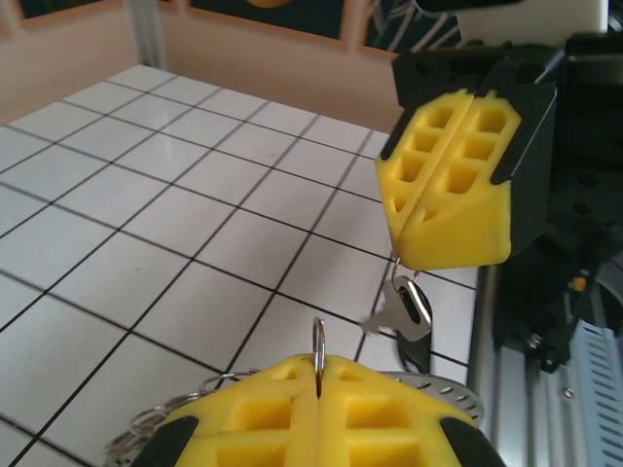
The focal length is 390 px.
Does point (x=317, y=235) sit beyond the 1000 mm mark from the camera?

No

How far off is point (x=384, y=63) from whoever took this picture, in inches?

26.0 in

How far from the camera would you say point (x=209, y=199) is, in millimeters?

494 mm

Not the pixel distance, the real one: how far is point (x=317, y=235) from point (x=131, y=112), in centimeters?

40.4 cm

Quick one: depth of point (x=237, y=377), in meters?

0.327 m

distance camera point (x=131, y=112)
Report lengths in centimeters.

63.4 cm

